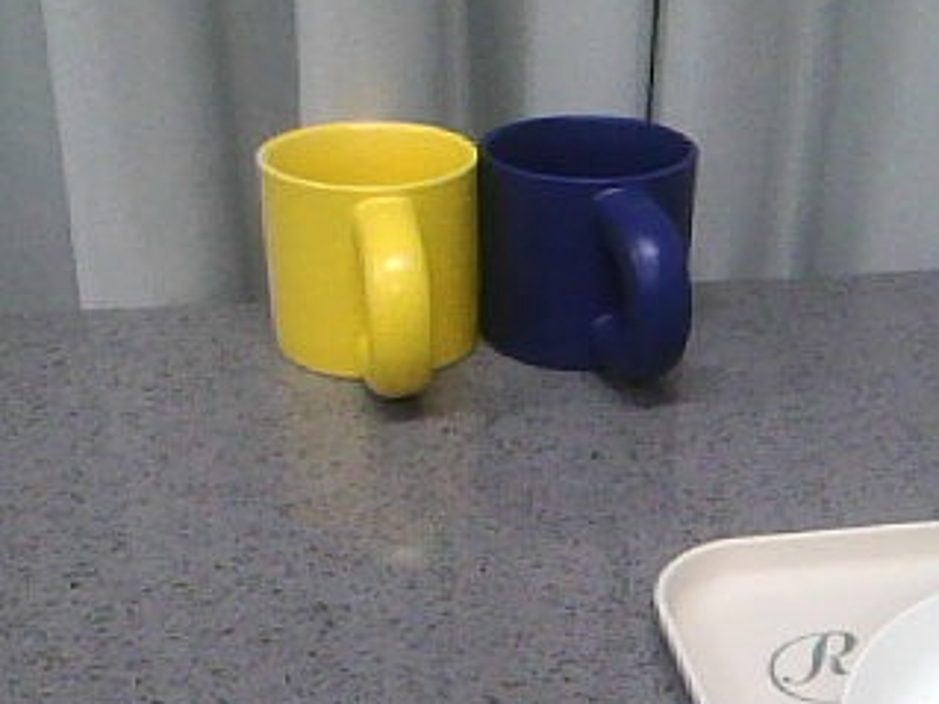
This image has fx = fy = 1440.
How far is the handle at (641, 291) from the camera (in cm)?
54.2
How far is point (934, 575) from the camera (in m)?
0.456
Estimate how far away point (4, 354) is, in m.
0.603
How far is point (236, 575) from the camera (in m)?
0.460
